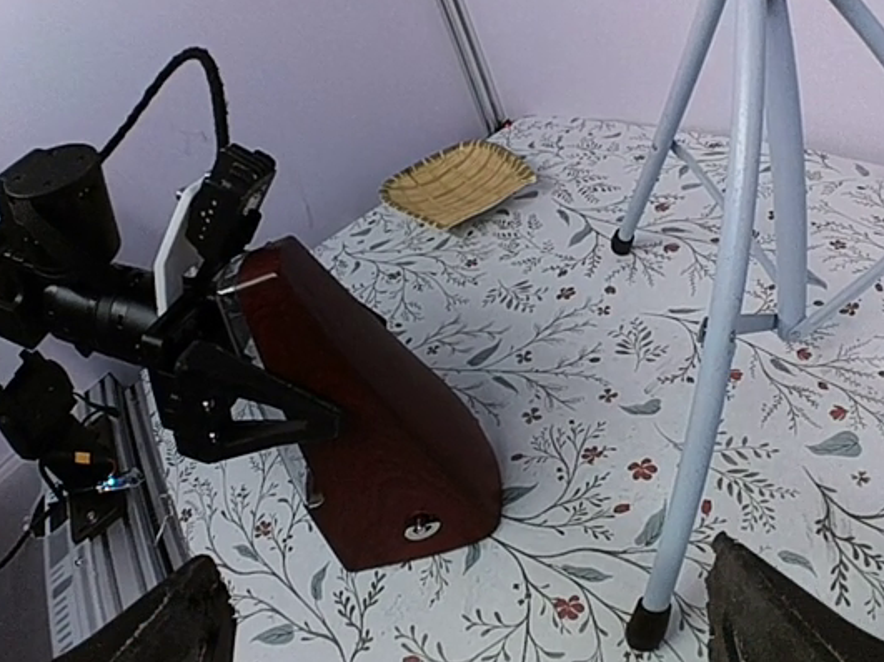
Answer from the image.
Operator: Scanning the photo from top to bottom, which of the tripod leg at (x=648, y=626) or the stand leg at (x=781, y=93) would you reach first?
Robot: the stand leg
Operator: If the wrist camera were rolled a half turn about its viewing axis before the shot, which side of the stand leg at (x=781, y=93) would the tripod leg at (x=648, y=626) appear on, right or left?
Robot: right
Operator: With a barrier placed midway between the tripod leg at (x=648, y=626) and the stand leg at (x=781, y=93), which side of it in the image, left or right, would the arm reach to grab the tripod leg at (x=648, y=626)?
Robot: left
